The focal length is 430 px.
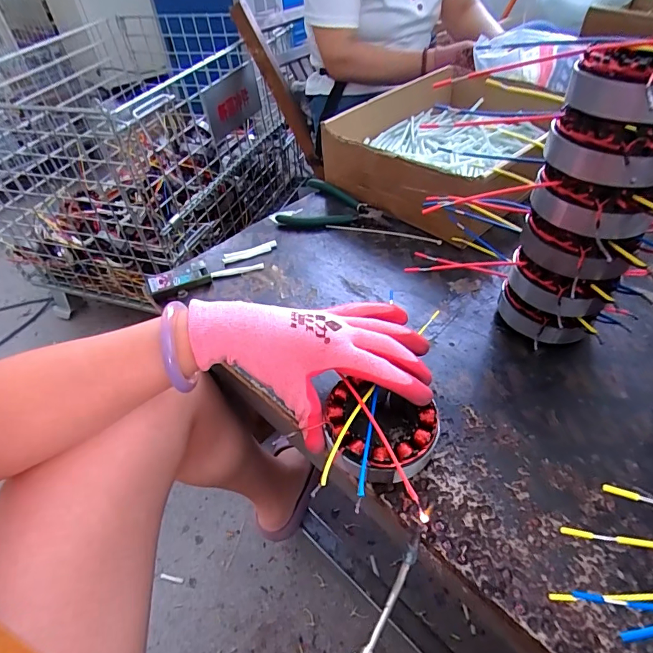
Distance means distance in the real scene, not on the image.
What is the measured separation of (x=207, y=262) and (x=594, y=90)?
400 mm

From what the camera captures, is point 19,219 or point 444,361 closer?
point 444,361

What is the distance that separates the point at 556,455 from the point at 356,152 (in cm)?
40.1

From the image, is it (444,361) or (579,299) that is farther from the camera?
(444,361)

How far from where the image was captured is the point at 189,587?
0.778 meters

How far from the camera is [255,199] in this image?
51.52 inches

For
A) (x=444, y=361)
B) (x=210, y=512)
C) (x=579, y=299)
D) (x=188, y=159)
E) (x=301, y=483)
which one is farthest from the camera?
(x=188, y=159)

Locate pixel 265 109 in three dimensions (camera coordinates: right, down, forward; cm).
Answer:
(-17.6, -62.9, 123.4)

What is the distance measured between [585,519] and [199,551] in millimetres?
737

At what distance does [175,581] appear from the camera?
784 millimetres

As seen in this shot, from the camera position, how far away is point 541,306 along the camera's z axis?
36.5 cm

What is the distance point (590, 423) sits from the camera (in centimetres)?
34.7

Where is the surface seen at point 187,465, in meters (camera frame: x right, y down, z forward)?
(-0.142, 0.142, 0.435)

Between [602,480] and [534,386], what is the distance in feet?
0.288

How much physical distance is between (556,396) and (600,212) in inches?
6.23

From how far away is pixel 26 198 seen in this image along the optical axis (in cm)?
106.4

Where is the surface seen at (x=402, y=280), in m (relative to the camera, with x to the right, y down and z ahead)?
(0.084, -0.052, 0.475)

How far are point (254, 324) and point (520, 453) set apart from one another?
22.9 centimetres

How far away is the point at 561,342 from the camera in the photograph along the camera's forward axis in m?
0.392

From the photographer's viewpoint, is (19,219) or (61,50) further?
(61,50)

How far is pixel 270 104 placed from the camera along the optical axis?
1216mm

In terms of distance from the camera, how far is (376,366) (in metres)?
0.310

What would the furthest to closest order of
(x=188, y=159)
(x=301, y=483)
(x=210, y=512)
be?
(x=188, y=159) > (x=210, y=512) > (x=301, y=483)
